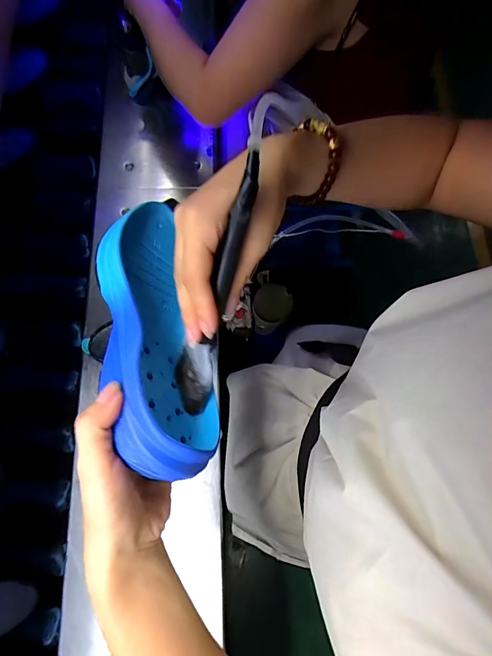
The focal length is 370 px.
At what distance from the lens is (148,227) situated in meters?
0.367

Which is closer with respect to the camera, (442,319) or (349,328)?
(442,319)

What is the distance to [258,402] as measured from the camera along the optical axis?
466 mm

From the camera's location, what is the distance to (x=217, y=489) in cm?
60.8

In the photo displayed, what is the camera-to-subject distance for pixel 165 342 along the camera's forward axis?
0.991 ft

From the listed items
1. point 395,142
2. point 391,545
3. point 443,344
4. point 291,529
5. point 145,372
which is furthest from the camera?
point 291,529

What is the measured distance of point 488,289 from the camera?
0.724 ft

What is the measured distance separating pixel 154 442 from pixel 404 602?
0.148 meters

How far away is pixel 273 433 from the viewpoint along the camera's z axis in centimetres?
42.5

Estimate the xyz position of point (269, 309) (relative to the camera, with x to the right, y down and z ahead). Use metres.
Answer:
(0.046, -0.037, 0.744)

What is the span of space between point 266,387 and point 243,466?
0.104 meters

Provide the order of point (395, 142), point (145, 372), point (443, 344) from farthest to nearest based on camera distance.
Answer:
point (395, 142) → point (145, 372) → point (443, 344)

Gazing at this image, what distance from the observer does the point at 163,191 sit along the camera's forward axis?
0.822 metres

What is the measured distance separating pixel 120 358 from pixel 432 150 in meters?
0.287

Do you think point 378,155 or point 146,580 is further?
point 378,155

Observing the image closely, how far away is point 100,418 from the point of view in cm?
21.7

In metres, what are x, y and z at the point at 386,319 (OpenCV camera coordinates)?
(0.106, -0.006, 0.291)

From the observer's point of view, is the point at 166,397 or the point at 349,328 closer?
the point at 166,397

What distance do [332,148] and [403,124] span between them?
0.289ft

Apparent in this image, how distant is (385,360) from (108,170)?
30.16 inches

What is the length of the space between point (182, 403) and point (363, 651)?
177 millimetres

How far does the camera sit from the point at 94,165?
0.855 m

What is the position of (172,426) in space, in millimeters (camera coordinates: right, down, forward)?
(-51, 68, 258)
